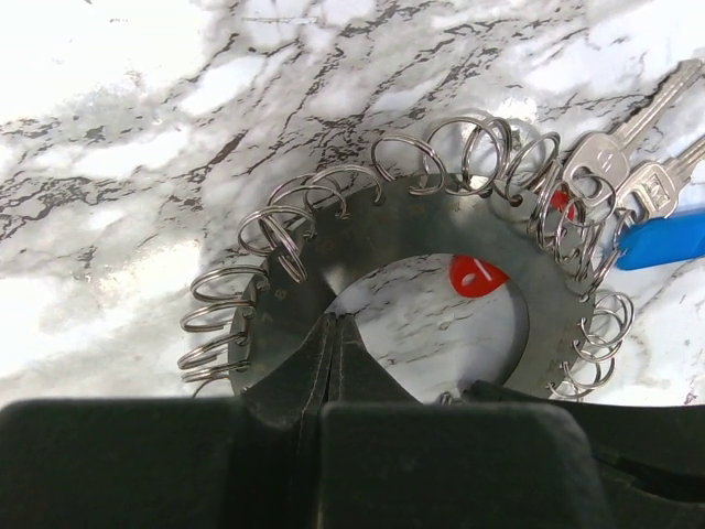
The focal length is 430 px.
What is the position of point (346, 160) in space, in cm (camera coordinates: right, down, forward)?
(-0.3, -3.2, 12.6)

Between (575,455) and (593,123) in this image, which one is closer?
(575,455)

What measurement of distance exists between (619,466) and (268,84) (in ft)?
0.418

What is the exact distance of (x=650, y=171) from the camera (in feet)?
0.486

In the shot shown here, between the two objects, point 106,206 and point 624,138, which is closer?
point 106,206

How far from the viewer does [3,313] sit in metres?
0.127

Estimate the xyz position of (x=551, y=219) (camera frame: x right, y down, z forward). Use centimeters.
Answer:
(6.5, -1.7, 14.3)

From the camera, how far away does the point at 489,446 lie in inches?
1.23

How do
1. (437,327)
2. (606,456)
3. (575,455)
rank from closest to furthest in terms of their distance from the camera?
(575,455) < (606,456) < (437,327)

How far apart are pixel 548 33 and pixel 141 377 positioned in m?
0.167

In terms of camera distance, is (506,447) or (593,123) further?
(593,123)

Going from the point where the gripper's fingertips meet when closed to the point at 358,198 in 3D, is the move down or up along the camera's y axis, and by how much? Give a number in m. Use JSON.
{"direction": "up", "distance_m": 0.040}

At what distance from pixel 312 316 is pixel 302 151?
0.054 m

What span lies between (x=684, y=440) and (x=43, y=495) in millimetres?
110

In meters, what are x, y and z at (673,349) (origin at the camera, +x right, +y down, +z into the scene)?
(0.148, 0.037, 0.198)

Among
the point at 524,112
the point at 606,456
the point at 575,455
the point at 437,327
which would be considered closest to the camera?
the point at 575,455

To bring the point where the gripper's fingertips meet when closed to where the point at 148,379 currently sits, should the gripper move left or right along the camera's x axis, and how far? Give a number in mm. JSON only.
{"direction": "left", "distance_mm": 66}

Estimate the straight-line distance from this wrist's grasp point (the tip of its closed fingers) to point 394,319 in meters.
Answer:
0.022

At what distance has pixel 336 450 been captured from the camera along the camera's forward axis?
0.101 feet

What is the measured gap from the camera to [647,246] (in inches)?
6.24

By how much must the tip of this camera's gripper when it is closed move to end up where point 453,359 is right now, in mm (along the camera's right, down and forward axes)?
(46, 17, 24)

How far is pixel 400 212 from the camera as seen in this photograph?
132 millimetres

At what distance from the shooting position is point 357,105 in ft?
0.391

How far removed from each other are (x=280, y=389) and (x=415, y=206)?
7.3 cm

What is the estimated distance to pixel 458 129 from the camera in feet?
0.420

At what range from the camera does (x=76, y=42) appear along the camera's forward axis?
0.100 meters

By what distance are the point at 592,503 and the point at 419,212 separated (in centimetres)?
11.0
